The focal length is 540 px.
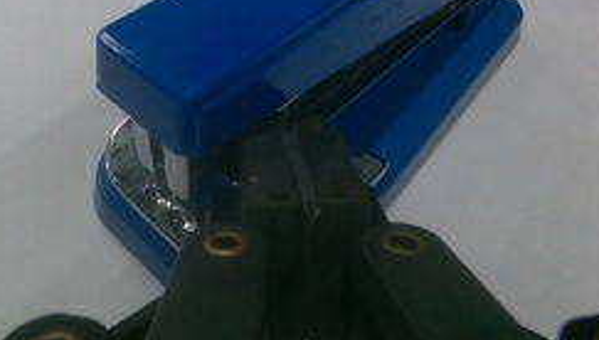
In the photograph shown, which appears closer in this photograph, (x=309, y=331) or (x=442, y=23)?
(x=309, y=331)

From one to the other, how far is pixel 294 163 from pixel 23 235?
77 millimetres

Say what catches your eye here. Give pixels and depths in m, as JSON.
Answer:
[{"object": "stapler", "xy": [301, 16], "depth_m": 0.078}]

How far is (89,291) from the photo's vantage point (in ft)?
0.38

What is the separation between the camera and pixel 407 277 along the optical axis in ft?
0.22

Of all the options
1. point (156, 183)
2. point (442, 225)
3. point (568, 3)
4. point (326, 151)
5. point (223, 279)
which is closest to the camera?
point (223, 279)

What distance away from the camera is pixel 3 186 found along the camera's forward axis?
0.13 metres

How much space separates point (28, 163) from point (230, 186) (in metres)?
0.07

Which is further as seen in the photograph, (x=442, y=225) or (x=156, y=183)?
(x=442, y=225)

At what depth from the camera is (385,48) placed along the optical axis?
115 millimetres

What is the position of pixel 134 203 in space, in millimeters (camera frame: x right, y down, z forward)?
(-35, 7, 112)

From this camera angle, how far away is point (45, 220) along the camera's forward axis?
123 millimetres

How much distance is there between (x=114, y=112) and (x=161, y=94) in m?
0.07

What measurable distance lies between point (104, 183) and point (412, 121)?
7.7 cm

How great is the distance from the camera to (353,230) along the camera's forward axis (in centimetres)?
7.5

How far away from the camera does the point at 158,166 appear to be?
0.281 ft

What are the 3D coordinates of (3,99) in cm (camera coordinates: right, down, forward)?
(-8.4, -2.0, 14.2)

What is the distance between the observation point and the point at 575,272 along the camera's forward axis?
0.430 feet
